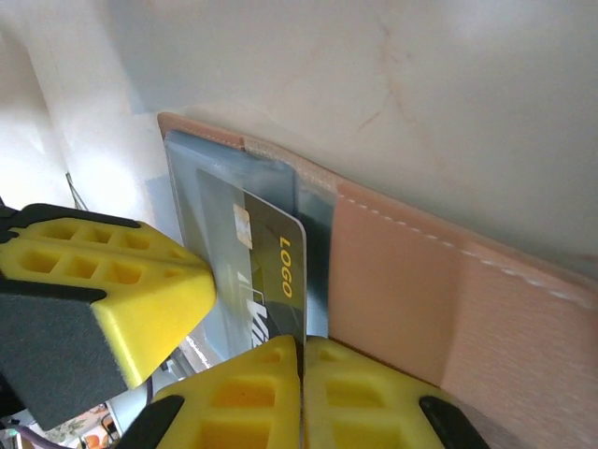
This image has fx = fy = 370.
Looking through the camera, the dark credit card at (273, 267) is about 9.1 cm away.
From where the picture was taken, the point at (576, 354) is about 5.1 cm away.
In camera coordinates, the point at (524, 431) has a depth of 6.1 cm.
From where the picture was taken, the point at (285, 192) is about 9.0 cm away.
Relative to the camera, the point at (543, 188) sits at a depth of 5.0 cm.
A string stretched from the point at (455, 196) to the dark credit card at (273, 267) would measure 4.6 cm.
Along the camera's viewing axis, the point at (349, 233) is 7.8 cm out.
